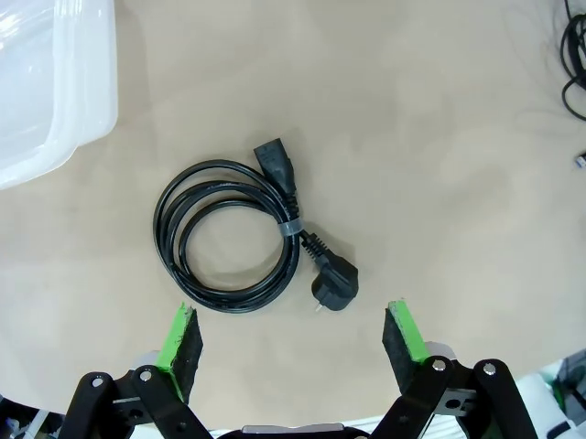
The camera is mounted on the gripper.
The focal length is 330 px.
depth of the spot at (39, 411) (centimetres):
109.7
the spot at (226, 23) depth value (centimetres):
23.7
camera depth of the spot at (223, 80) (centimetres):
25.2
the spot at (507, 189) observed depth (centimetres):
29.0
